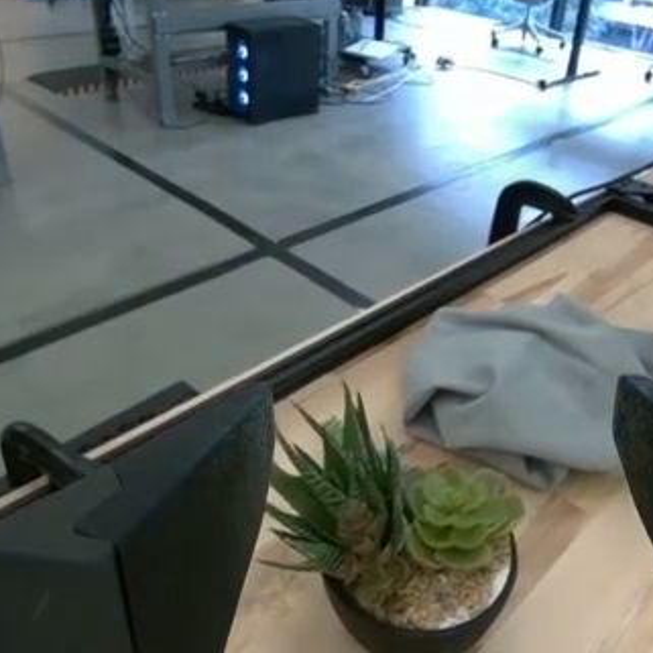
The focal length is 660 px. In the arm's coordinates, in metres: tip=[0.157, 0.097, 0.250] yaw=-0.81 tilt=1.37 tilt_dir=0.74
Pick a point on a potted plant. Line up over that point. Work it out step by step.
Potted plant: at (395, 529)
Going straight down, the gripper lands: below the image
Gap right in the image ≈ 0.016 m
Gap up in the image ≈ 0.126 m
Image right, in the arm's axes = (cos(yaw), sin(yaw)) = (cos(-0.81), sin(-0.81)) = (0.689, -0.724)
Image up, in the arm's axes = (-sin(yaw), cos(yaw)) = (0.724, 0.689)
Move = gap right × image right + gap up × image up = 0.016 × (0.689, -0.724) + 0.126 × (0.724, 0.689) = (0.102, 0.075) m
Goal = tip + move = (0.157, 0.097) + (0.102, 0.075) = (0.259, 0.172) m
Length of the move = √(0.102² + 0.075²) = 0.127 m
Lined up to begin with (within 0.02 m)? 0.127 ≥ 0.02, so no
